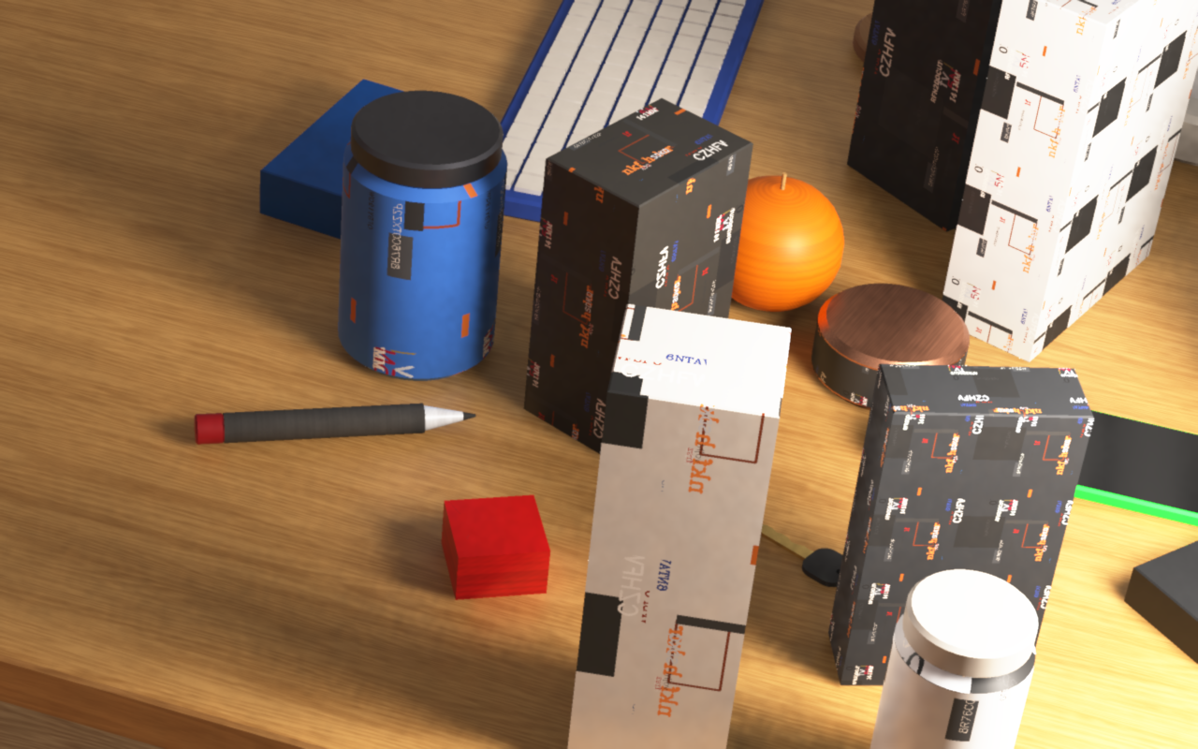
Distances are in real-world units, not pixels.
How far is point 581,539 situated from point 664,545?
0.217 meters

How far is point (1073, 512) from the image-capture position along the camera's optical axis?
1328mm

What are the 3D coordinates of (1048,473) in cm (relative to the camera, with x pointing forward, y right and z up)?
(113.4, 20.3, -4.5)

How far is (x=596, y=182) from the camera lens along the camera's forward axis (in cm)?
125.0

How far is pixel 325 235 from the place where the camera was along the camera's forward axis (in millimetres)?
1480

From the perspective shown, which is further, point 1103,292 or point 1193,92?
point 1193,92

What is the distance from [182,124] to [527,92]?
220 millimetres

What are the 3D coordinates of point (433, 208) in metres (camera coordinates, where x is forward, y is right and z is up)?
(1.300, -0.085, 0.086)

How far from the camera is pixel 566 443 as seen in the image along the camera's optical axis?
1.338 meters

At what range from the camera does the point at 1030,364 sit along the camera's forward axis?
1436mm

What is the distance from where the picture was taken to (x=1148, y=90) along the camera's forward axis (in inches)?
55.46

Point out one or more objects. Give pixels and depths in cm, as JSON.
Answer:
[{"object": "block", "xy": [495, 547], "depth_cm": 122.2}, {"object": "jar", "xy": [421, 234], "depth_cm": 130.8}]

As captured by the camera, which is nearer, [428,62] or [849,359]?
[849,359]

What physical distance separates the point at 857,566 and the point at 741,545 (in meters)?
0.132

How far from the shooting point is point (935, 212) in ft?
5.067

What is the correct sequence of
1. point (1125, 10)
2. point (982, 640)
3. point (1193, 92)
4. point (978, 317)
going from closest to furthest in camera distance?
point (982, 640)
point (1125, 10)
point (978, 317)
point (1193, 92)

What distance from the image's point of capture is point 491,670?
3.905ft

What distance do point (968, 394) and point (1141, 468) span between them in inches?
10.41
